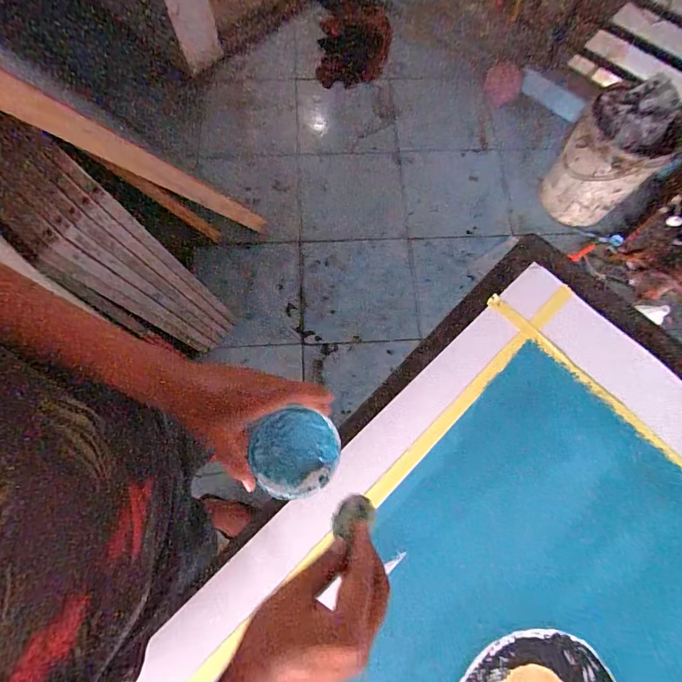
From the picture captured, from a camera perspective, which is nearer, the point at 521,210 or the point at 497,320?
the point at 497,320

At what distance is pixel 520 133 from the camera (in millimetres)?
1569

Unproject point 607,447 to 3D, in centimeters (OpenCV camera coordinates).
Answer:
(36.7, 14.7, 55.6)

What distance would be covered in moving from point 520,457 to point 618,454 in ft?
0.42

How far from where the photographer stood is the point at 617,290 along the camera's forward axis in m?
1.44

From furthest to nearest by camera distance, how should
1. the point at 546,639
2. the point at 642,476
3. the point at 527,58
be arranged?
the point at 527,58 → the point at 642,476 → the point at 546,639

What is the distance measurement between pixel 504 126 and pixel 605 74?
1.533 feet

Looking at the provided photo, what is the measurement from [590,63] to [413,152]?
2.574ft

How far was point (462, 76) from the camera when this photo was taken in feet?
5.35

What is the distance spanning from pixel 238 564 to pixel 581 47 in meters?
2.09

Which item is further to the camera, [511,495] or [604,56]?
[604,56]

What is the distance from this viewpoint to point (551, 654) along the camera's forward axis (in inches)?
18.61

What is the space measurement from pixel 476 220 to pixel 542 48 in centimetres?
83.3

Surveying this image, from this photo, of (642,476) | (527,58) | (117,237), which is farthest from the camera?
(527,58)

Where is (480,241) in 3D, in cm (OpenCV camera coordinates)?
(51.0, -36.2, 148.8)

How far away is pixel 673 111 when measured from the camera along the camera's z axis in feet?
4.01

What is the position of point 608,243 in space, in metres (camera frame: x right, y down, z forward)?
(0.940, -0.342, 1.426)

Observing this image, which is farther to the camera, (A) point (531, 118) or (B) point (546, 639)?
(A) point (531, 118)

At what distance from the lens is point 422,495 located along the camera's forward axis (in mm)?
549

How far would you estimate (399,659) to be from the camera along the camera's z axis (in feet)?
1.57

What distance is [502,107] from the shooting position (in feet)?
5.21

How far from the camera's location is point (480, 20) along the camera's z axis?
5.311 feet

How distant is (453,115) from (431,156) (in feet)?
0.61
